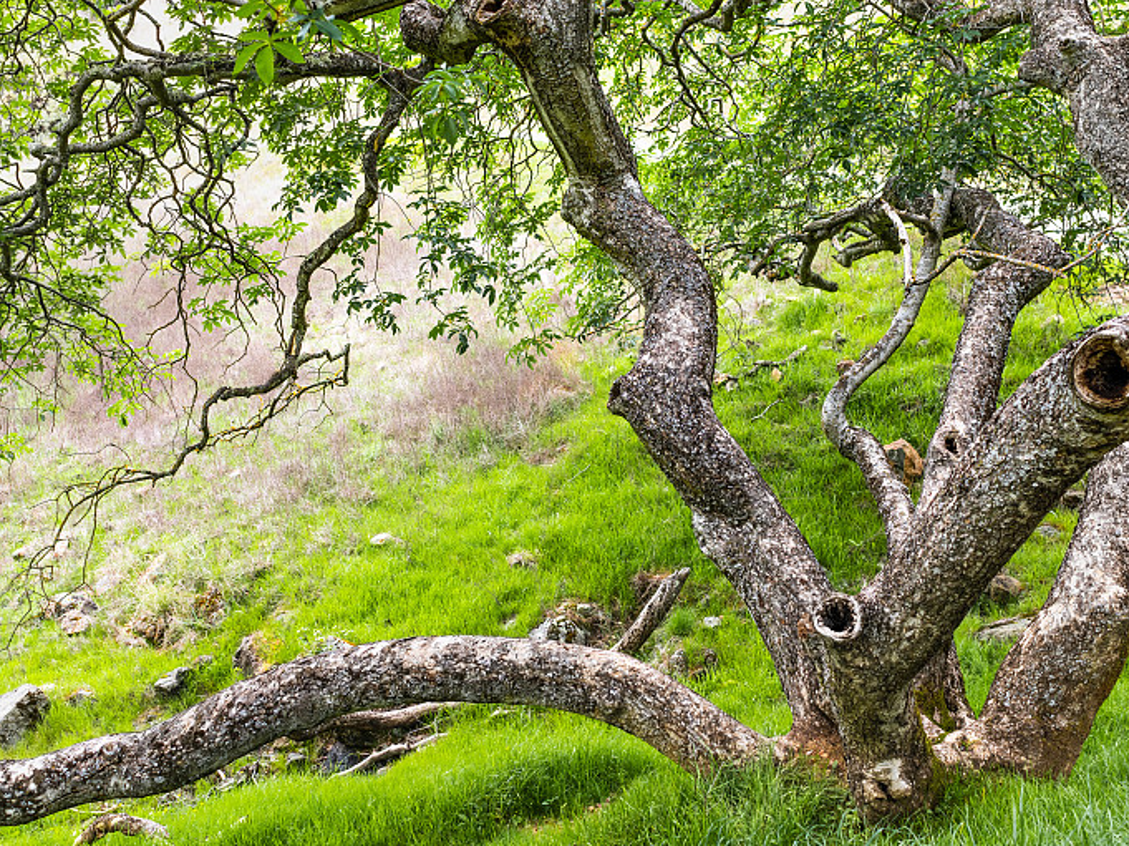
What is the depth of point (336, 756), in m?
6.289
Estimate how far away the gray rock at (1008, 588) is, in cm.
647.3
